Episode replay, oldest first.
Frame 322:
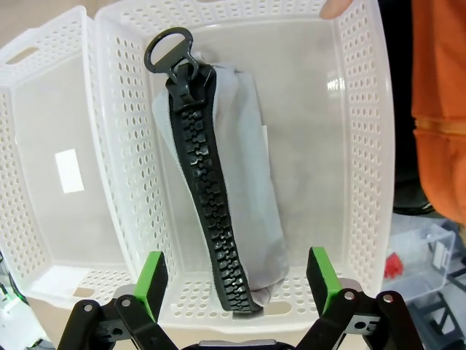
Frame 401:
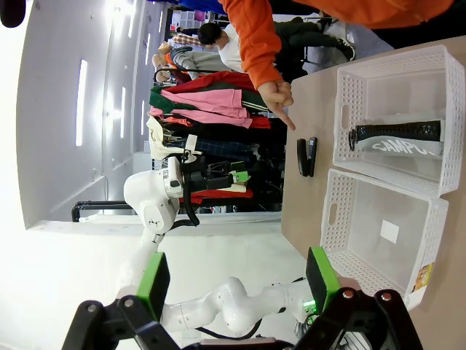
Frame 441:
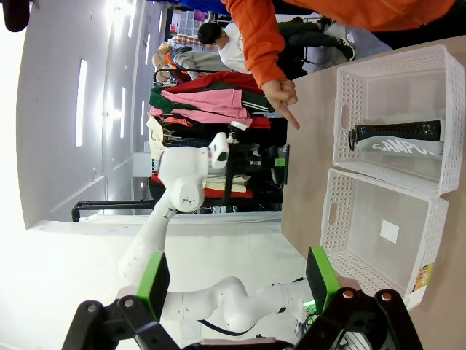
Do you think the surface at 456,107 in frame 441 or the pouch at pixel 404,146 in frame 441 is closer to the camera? the surface at 456,107 in frame 441
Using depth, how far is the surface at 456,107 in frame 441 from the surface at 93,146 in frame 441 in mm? 3913 millimeters
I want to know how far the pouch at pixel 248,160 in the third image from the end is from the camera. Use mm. 232 millimeters
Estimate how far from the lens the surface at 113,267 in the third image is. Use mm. 1735 millimeters
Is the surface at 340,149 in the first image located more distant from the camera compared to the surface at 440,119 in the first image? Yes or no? yes
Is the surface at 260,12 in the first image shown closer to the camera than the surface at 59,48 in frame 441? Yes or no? yes
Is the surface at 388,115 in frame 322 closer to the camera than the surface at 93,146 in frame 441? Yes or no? yes
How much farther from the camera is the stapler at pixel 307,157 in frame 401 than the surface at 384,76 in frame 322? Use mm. 620 millimeters
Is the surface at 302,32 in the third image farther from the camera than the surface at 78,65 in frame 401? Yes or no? no
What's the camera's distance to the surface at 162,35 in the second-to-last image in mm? 5560 millimeters
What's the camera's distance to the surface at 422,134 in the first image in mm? 215 millimeters
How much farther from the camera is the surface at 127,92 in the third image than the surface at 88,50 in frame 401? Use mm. 2019 millimeters
